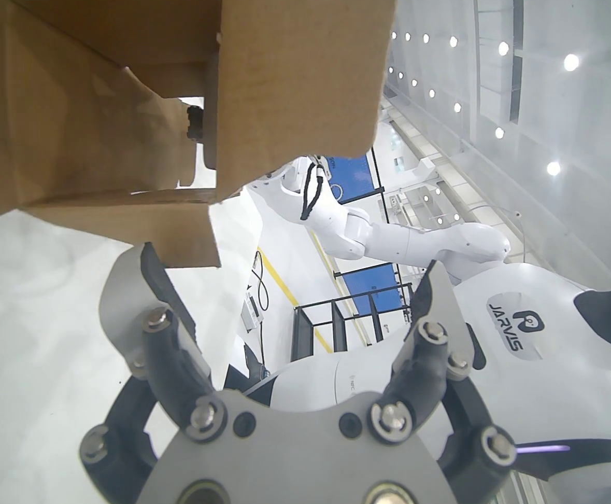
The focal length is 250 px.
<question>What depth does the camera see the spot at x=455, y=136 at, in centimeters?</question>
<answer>about 496.0 cm</answer>
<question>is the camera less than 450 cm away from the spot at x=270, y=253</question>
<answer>yes</answer>
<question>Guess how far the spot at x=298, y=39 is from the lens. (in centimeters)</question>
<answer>about 6.2 cm</answer>
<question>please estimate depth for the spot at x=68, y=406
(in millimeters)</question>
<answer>about 207 mm</answer>
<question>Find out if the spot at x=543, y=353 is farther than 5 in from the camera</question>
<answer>yes</answer>
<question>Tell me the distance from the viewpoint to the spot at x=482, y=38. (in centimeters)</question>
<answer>about 359.2 cm</answer>
